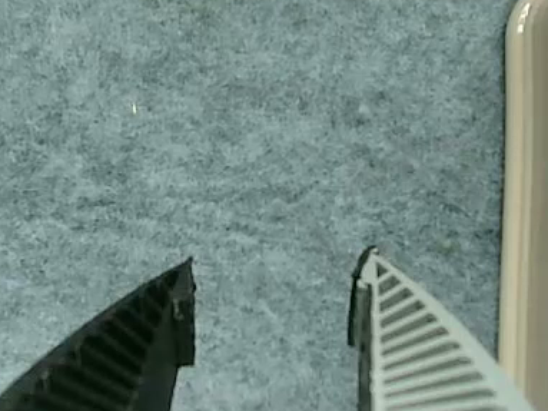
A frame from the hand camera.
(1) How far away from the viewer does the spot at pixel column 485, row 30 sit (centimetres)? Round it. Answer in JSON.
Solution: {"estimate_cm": 16}
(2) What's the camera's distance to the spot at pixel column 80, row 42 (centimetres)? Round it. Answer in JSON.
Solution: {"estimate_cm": 15}
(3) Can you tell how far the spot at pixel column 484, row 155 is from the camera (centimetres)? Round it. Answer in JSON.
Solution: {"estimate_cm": 16}
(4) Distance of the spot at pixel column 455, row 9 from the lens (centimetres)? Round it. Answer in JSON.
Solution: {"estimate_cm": 16}
